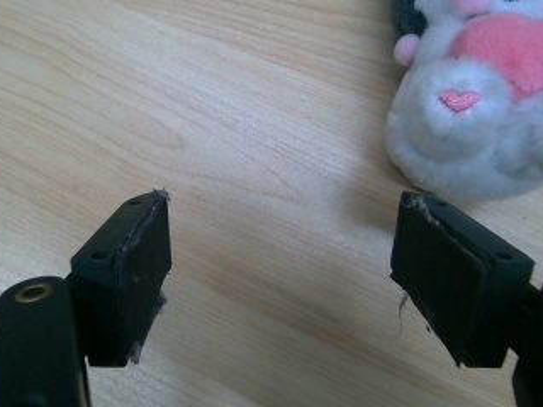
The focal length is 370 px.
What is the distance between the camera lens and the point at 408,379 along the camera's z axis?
0.386ft

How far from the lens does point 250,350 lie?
4.63 inches

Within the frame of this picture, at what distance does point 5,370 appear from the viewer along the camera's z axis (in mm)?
47

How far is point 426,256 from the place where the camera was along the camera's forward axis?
8.6 cm

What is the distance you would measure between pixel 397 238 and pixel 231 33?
0.109 meters

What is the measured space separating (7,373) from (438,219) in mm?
84

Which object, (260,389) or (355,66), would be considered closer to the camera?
(260,389)

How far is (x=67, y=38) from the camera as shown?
14.8 cm

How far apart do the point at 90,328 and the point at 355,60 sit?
0.443 feet

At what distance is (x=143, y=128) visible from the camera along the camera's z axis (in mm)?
138

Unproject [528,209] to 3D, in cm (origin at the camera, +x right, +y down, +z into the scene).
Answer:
(9.2, 0.2, 13.6)

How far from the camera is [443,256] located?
8.0 cm

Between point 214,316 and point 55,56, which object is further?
point 55,56

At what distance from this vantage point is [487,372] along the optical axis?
11.9 centimetres

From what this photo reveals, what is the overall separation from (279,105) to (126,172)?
0.063m

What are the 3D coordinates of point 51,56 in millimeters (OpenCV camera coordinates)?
(-90, -60, 145)

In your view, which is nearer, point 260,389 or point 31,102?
point 260,389

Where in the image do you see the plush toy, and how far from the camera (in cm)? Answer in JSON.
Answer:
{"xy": [504, 94], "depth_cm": 9.3}
